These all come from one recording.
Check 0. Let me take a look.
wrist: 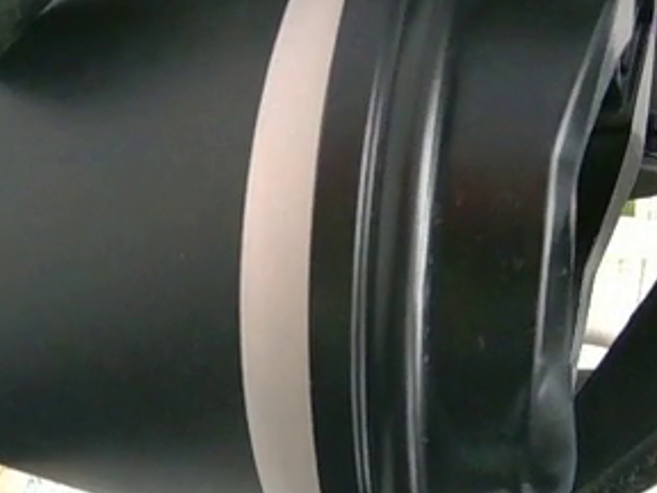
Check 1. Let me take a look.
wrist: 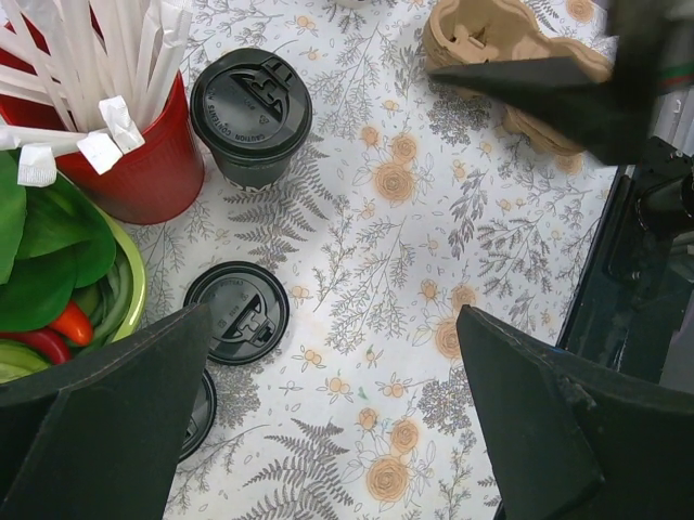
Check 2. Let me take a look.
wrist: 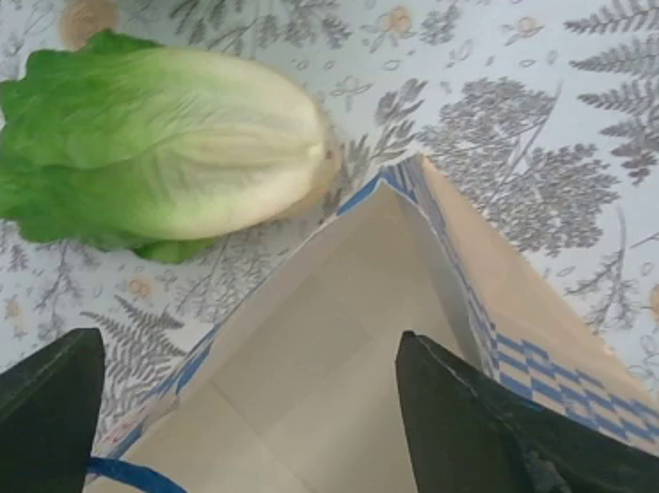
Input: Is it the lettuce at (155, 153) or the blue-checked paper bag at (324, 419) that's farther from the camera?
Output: blue-checked paper bag
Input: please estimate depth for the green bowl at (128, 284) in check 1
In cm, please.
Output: 31.5
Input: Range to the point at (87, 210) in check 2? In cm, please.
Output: 34.3
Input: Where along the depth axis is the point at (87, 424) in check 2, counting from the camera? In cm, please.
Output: 13.1
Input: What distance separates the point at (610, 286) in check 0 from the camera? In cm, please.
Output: 77.0
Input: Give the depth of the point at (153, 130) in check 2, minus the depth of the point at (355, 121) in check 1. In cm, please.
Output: -13.3
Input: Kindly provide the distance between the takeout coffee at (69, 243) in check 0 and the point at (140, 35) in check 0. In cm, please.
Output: 2.3
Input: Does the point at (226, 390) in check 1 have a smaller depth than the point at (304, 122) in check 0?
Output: No.
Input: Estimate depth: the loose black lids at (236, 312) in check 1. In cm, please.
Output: 38.6
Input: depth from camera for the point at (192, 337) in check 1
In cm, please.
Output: 13.3
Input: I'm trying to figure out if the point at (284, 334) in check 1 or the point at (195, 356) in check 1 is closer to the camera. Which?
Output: point at (195, 356) in check 1
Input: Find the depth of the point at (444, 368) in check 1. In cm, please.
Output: 42.1
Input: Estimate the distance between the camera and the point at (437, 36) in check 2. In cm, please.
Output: 38.1
